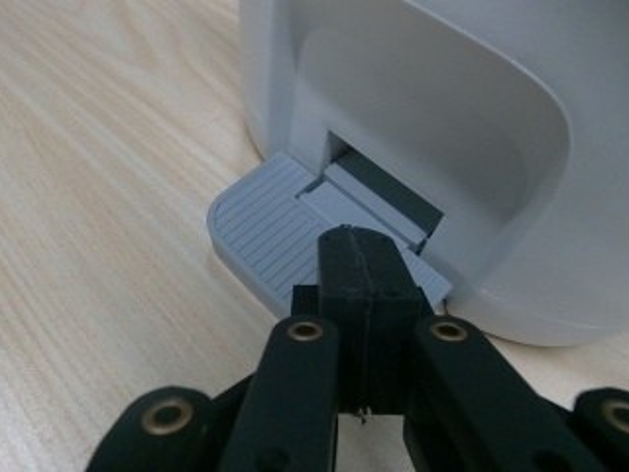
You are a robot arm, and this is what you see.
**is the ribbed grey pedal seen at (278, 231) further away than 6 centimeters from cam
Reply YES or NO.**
YES

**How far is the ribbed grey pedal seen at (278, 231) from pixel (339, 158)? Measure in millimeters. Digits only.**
32

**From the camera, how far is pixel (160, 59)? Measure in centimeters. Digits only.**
18.6

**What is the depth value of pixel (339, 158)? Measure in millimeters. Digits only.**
134

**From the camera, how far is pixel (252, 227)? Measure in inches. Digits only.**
4.8

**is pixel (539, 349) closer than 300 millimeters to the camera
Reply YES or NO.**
YES

